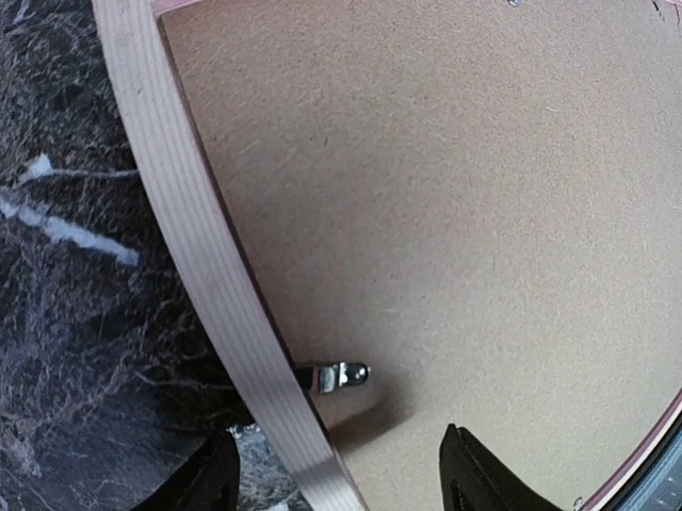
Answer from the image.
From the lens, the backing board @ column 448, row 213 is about 104 millimetres away.
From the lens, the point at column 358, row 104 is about 92 millimetres away.
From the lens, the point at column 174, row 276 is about 95 millimetres away.
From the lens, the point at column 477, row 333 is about 113 millimetres away.
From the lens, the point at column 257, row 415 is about 87 millimetres away.
